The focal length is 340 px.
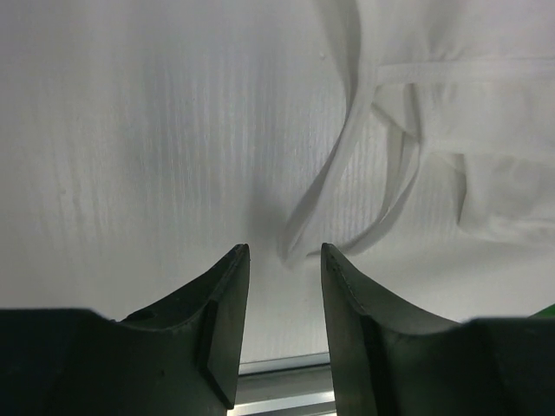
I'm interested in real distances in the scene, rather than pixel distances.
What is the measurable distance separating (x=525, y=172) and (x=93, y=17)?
0.228 metres

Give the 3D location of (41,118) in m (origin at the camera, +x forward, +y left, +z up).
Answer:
(0.137, 0.099, 0.037)

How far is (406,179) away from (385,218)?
0.077 ft

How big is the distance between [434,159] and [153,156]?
14.1cm

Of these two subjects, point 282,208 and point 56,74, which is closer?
point 56,74

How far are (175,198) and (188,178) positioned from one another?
0.011m

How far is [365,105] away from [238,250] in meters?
0.092

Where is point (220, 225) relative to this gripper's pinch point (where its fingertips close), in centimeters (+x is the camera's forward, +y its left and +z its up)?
(1.7, 3.1, 1.1)

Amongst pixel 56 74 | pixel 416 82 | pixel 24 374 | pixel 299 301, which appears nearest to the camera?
pixel 24 374

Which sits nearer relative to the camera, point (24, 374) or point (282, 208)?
point (24, 374)

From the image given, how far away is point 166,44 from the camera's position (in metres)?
0.138

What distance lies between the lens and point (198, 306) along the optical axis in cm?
8.0

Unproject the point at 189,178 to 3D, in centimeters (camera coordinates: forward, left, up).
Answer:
(15.7, 4.3, 1.4)

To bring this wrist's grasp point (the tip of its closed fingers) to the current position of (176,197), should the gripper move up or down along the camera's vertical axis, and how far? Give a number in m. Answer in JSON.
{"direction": "up", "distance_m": 0.024}

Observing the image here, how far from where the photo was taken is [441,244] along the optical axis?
0.645ft

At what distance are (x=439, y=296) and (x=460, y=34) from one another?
5.79 inches

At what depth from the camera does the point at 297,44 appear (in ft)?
0.485

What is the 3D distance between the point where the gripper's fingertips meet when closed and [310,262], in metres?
0.038

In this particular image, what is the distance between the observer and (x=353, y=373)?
0.077 meters

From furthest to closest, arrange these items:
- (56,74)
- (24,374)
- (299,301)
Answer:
(299,301) → (56,74) → (24,374)

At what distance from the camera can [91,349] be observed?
1.44 inches

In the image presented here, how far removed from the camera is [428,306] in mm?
209

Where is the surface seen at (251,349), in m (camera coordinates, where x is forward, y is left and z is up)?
(0.193, 0.017, -0.081)

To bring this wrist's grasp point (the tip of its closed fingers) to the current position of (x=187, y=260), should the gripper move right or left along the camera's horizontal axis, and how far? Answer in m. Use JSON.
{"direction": "left", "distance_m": 0.048}

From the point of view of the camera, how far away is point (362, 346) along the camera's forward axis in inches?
2.64

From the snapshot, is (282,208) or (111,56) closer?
(111,56)

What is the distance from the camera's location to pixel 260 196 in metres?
0.166
